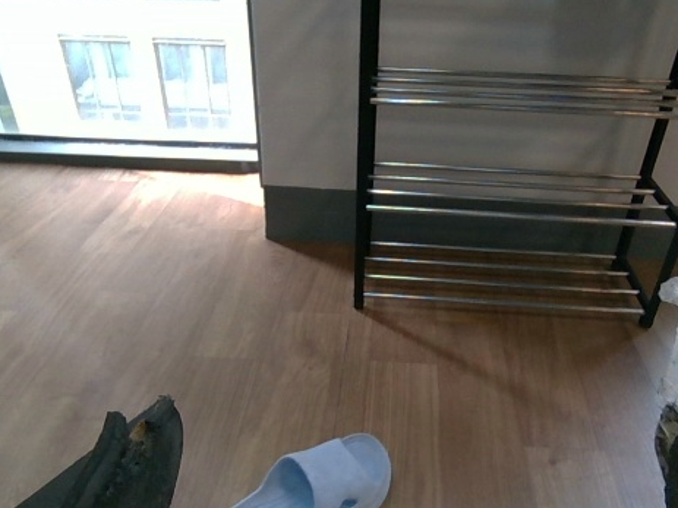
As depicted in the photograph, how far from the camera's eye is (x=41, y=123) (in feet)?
5.650

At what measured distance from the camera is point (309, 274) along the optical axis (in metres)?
1.086

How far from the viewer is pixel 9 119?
171.5cm

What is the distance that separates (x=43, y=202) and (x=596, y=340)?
48.73 inches

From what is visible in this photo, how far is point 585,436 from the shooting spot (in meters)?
0.730

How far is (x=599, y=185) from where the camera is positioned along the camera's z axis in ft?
3.628

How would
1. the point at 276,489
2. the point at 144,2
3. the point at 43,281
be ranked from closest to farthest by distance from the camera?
the point at 276,489 → the point at 43,281 → the point at 144,2

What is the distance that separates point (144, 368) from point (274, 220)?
0.439 meters

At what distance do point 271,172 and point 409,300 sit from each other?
0.378m

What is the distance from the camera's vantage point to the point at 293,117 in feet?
3.583

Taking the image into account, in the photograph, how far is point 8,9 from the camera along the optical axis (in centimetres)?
158.6

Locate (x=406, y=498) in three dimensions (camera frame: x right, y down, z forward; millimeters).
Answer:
(79, 287, 663)

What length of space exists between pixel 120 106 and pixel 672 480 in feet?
5.886

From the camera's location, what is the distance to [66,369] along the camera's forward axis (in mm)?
866

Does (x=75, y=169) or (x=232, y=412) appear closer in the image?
(x=232, y=412)

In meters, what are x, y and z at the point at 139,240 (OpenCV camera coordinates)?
(-0.410, -0.026, 1.223)

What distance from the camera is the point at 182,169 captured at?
1551 mm

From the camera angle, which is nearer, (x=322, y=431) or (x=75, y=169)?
(x=322, y=431)

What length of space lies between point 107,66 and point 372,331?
3.865 feet

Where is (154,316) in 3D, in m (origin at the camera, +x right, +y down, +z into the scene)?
(-0.307, 0.105, 0.978)

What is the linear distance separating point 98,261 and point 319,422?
0.622 m

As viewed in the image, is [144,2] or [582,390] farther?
[144,2]

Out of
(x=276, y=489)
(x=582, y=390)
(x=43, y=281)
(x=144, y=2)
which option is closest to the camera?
(x=276, y=489)
